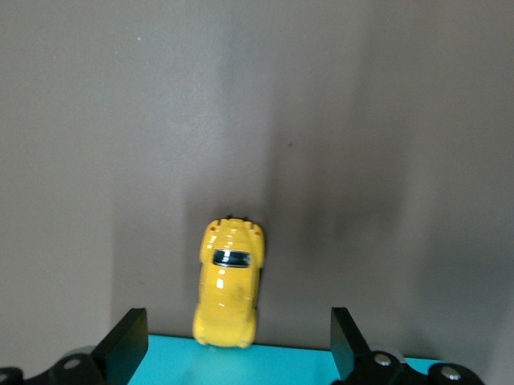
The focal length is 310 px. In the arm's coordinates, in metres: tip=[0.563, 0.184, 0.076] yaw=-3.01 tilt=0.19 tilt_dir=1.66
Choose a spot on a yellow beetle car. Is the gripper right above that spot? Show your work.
Yellow beetle car: pixel (233, 244)
Where the gripper would land: (245, 261)
Offset right in the image ≈ -0.009 m
Offset up in the image ≈ 0.011 m
Image right, in the arm's axes = (cos(yaw), sin(yaw)) = (cos(-3.01), sin(-3.01)) = (-0.991, -0.131)
Image up, in the arm's axes = (-sin(yaw), cos(yaw)) = (0.131, -0.991)
Move = offset right × image right + offset up × image up = -0.009 × (-0.991, -0.131) + 0.011 × (0.131, -0.991) = (0.010, -0.010) m
Target = tip + move = (0.563, 0.184) + (0.010, -0.010) = (0.573, 0.174) m
Length of the move = √(0.010² + (-0.010)²) = 0.014 m
Lined up (within 0.02 m)? 0.014 < 0.02, so yes
